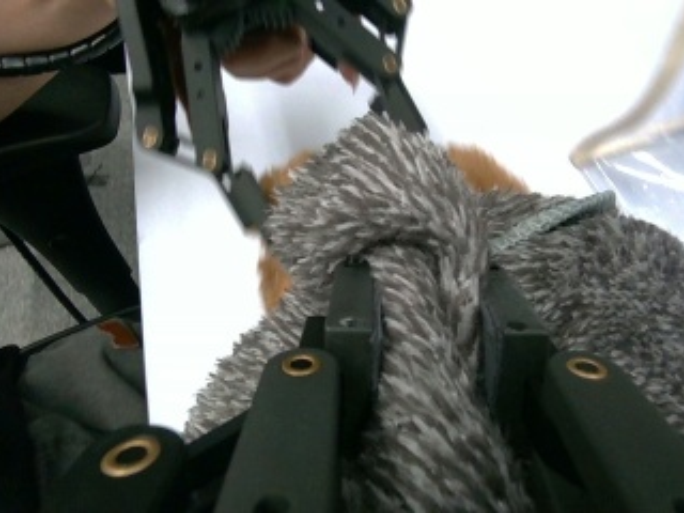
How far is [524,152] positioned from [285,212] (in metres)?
0.246

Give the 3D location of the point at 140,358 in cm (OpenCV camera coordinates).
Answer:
(-16.2, 8.2, 38.4)

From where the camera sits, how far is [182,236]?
1.063 ft

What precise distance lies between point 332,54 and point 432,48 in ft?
0.743

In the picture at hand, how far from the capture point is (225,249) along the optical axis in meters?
0.313

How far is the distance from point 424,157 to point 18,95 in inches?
13.08

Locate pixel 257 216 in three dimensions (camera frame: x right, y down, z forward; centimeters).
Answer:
(-3.1, -1.5, 17.7)

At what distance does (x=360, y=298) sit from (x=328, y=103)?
30.5 centimetres

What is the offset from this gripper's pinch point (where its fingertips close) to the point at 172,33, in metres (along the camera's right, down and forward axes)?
(-0.081, -0.093, 0.070)

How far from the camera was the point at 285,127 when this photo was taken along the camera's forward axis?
0.356m

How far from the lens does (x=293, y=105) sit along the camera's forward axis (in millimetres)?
366

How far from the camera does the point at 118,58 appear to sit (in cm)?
41.1

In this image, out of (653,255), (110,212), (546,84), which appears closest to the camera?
(653,255)

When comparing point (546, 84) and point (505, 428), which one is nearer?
point (505, 428)

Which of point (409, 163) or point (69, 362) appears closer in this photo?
point (409, 163)

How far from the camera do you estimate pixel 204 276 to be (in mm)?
306

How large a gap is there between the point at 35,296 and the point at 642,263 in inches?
52.40

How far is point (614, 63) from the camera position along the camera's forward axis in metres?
0.333

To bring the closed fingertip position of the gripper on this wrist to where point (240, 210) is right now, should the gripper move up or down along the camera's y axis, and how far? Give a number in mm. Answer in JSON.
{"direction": "up", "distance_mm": 24}

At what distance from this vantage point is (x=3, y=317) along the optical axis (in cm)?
114.0

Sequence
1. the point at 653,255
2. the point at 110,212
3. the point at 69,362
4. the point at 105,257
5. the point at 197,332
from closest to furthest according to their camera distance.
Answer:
1. the point at 653,255
2. the point at 197,332
3. the point at 69,362
4. the point at 105,257
5. the point at 110,212

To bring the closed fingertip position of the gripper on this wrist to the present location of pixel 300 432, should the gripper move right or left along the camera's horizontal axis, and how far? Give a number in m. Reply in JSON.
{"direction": "left", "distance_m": 0.021}

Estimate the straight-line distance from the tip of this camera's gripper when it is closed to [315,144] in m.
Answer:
0.248

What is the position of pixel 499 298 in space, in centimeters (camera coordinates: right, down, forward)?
(2.8, 0.7, 8.1)

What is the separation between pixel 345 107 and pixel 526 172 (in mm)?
143

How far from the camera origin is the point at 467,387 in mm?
75

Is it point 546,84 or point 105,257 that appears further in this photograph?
point 105,257
